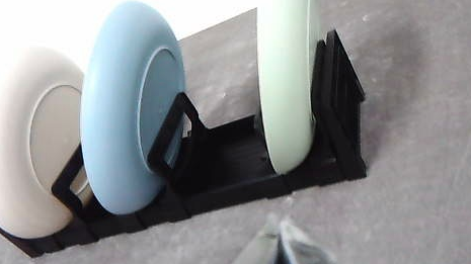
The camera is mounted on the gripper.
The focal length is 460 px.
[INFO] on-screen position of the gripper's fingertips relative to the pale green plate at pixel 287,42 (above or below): below
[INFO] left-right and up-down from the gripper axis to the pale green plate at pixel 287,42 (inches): 0 to the right, 1 up
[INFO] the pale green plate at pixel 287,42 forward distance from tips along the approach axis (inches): 7
